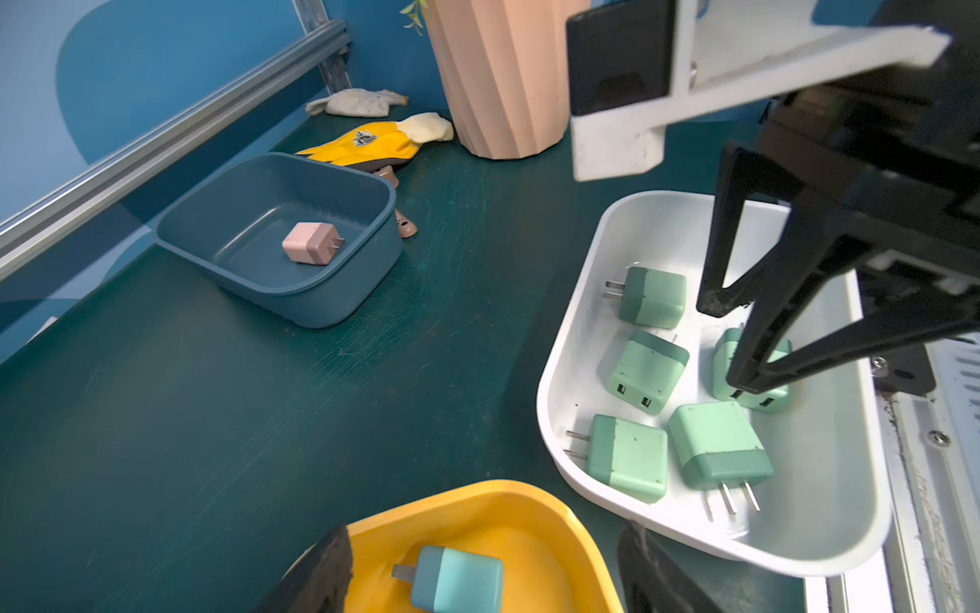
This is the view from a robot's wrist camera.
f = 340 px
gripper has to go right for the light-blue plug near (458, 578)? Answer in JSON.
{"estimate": false}

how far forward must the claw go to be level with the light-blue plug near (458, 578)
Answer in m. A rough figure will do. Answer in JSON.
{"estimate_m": 0.04}

